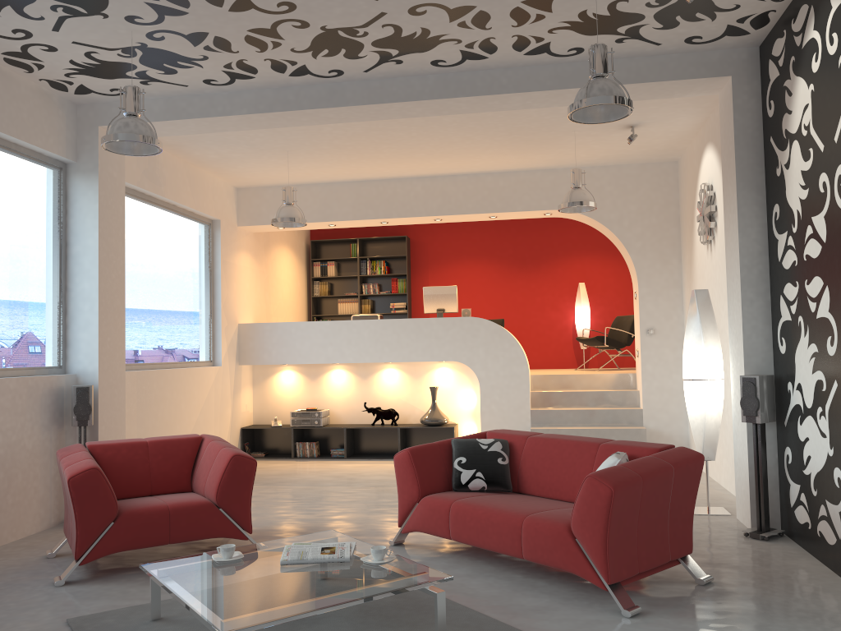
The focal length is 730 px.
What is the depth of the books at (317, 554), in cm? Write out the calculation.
Opposite edges: (282, 554), (353, 550)
Real size ≈ 36.7 cm
Apparent size = √((353 - 282)² + (554 - 550)²) = 71 px
Depth = focal length · real size / apparent size = 730 · 36.7 / 71 = 377.3 cm
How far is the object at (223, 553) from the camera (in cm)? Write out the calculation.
Opposite edges: (211, 558), (243, 555)
Real size ≈ 16.3 cm
Apparent size = √((243 - 211)² + (558 - 555)²) = 32 px
Depth = focal length · real size / apparent size = 730 · 16.3 / 32 = 371.8 cm
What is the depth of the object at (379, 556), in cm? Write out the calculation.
Opposite edges: (360, 558), (395, 558)
Real size ≈ 17.4 cm
Apparent size = 395 - 360 = 35 px
Depth = focal length · real size / apparent size = 730 · 17.4 / 35 = 362.9 cm
